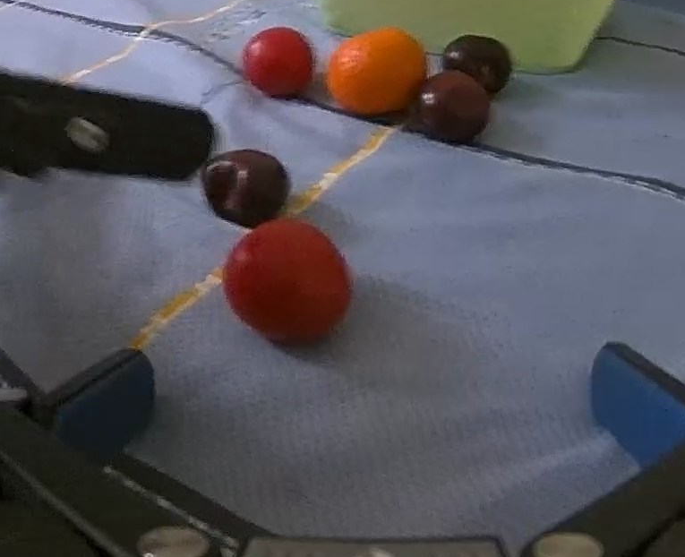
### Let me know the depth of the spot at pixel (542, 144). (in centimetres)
about 23.1 centimeters

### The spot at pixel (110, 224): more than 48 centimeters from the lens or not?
no

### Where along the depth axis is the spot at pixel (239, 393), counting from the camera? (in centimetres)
about 15.2 centimeters

